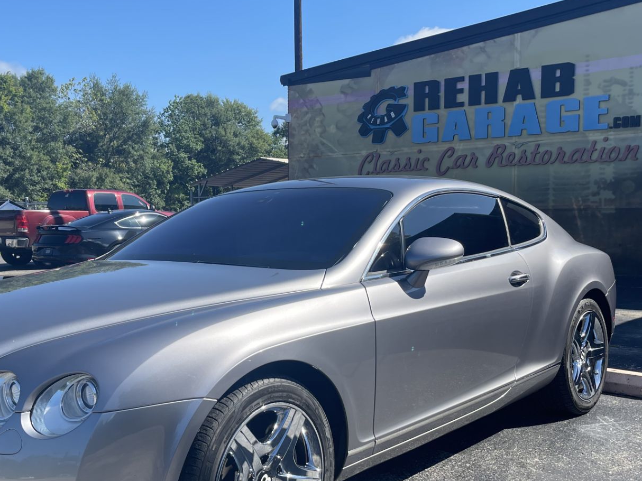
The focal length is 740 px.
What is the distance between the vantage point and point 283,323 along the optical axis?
9.04 feet

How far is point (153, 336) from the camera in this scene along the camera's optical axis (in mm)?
2450

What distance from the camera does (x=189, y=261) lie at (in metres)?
3.55

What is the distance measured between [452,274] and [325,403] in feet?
3.55

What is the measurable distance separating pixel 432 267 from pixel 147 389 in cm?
163

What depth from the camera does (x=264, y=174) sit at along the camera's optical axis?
29918 millimetres

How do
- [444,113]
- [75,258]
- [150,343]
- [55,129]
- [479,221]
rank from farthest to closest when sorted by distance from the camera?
1. [55,129]
2. [444,113]
3. [75,258]
4. [479,221]
5. [150,343]

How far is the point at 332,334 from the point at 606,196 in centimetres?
1211

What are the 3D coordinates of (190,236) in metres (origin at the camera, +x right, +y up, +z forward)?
(-0.69, 0.02, 3.89)

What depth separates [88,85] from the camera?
73.1m

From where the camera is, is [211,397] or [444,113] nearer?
[211,397]

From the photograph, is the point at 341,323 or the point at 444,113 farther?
the point at 444,113

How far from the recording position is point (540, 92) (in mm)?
14561

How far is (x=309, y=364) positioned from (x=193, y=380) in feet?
1.81

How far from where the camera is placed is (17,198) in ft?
186

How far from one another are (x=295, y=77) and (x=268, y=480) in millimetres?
15919

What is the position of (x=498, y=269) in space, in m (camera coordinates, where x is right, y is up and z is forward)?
(0.95, -0.16, 4.04)

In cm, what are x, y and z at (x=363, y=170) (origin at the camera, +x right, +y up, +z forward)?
(95, 158, 1693)

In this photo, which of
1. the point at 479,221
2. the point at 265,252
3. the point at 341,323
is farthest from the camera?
the point at 479,221

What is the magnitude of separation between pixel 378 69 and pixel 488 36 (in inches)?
105

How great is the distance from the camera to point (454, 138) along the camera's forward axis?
15.8m

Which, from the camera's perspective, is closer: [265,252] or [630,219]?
[265,252]

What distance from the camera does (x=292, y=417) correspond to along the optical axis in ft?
9.04
